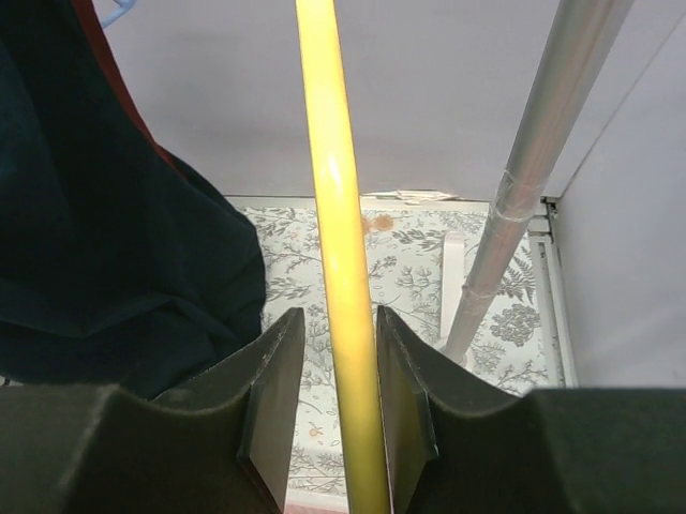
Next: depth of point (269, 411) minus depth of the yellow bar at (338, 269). -3.5 centimeters
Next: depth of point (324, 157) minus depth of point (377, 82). -38.4 centimeters
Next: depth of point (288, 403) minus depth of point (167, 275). -33.0 centimeters
